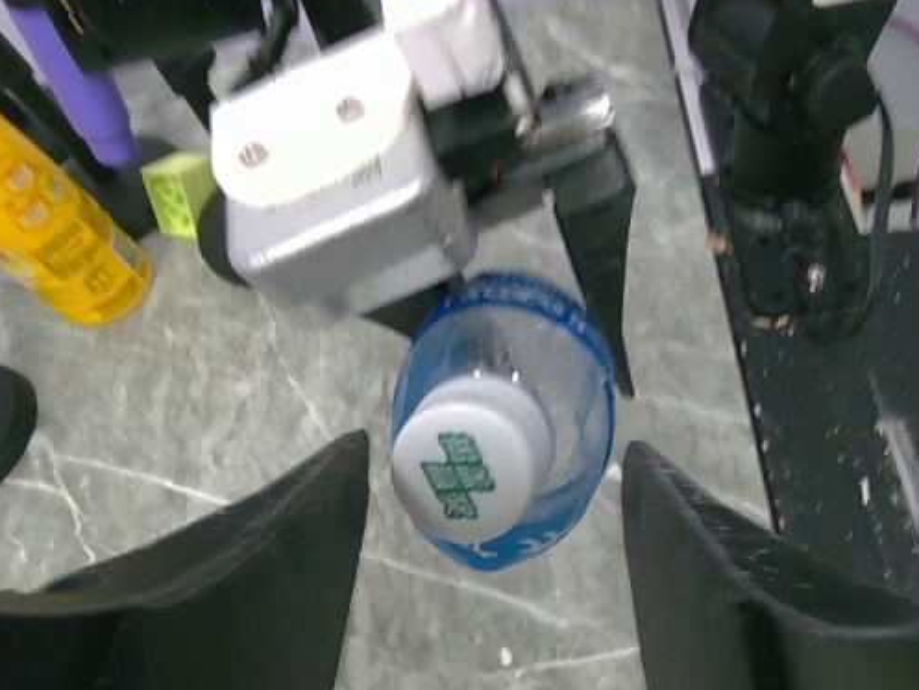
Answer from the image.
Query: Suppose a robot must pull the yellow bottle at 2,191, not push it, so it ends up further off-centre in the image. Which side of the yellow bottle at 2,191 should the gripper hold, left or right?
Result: left
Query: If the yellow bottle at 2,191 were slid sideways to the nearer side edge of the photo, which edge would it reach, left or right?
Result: left
